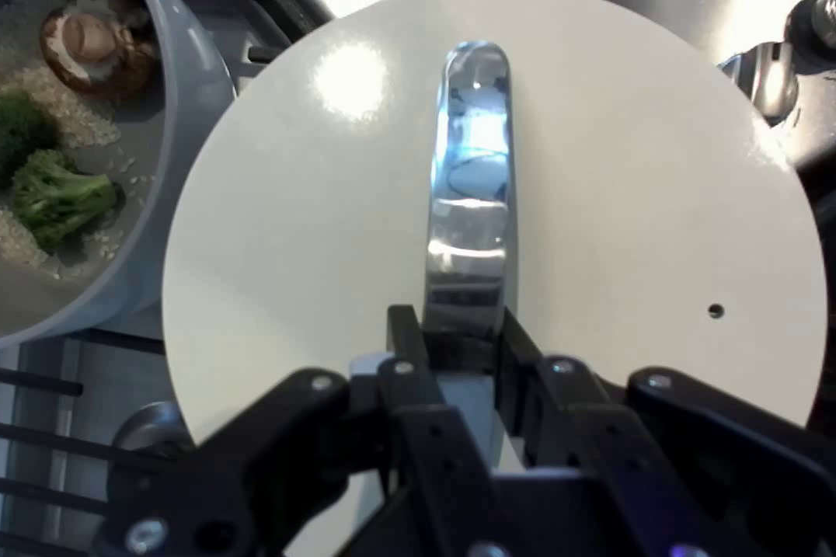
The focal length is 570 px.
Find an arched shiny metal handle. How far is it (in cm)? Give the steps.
Pixel: (471, 216)
Edge pixels: (465, 333), (482, 42)
Size in the image = √((482 − 465)² + (333 − 42)²) = 291 px
Real size ≈ 8.1 cm
Depth = focal length × real size ÷ size in the image = 570 × 8.1 ÷ 291 = 15.9 cm
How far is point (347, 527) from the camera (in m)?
0.179
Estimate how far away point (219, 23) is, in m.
0.360
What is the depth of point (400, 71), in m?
0.172
